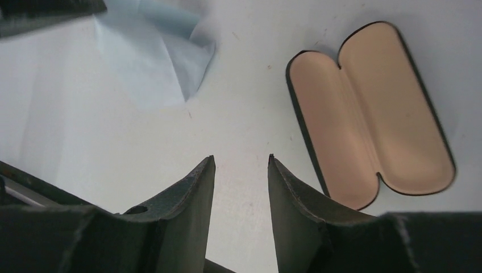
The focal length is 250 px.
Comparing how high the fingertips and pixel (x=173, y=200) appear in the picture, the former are higher.
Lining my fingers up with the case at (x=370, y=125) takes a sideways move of 0.131 m to the right.
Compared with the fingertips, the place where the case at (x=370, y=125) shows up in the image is higher.
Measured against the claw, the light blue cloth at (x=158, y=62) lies left.
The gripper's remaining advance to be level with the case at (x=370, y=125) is 0.083 m.
